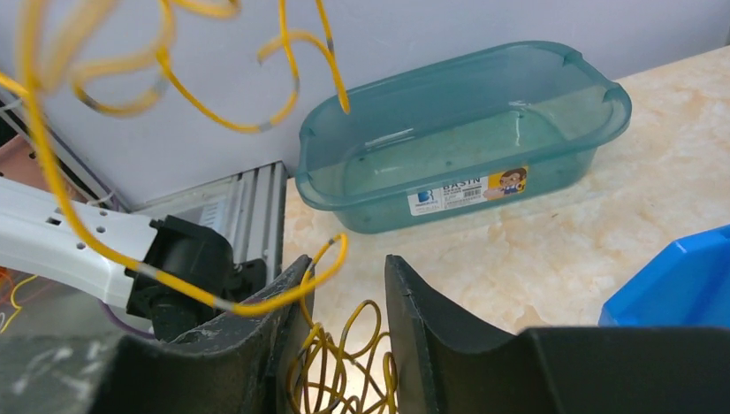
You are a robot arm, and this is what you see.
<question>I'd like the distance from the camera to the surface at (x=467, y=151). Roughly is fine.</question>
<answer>53 cm</answer>
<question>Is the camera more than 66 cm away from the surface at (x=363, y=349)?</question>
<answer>no</answer>
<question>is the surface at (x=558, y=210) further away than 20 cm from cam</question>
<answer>yes</answer>
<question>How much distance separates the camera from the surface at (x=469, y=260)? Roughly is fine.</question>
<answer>40 cm</answer>
